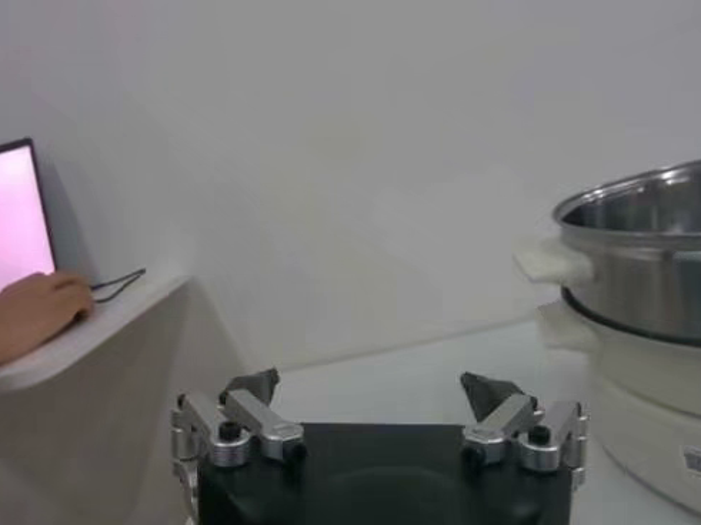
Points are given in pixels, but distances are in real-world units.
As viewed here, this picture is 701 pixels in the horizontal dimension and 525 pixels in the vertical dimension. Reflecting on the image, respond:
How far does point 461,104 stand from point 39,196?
2.085 ft

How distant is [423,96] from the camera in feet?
2.178

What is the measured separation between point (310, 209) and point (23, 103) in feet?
1.528

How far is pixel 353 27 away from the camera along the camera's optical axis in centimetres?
64.9

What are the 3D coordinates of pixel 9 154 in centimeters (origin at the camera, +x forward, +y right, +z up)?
(70.0, -51.1, 16.1)

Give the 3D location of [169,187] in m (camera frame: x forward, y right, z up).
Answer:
(0.725, -0.279, 0.115)

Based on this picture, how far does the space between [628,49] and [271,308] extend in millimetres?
635

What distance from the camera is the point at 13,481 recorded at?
34.24 inches

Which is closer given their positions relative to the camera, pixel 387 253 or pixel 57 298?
pixel 57 298

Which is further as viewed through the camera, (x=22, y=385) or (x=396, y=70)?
(x=396, y=70)

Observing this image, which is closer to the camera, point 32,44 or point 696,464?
point 696,464

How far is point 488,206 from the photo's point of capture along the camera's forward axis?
2.277ft

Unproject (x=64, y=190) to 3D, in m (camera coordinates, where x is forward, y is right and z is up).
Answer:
(0.739, -0.451, 0.113)

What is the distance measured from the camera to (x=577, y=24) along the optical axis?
0.626m

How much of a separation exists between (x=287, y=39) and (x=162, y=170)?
271 mm

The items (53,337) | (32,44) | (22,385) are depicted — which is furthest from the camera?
(32,44)

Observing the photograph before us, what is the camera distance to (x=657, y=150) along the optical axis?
657 millimetres

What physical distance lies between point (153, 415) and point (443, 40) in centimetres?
76.4

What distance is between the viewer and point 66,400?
821 millimetres

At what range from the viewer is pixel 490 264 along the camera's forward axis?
28.18 inches

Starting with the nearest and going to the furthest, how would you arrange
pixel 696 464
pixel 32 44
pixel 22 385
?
pixel 696 464 < pixel 22 385 < pixel 32 44

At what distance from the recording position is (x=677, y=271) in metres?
0.294

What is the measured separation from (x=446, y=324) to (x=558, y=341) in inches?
13.99
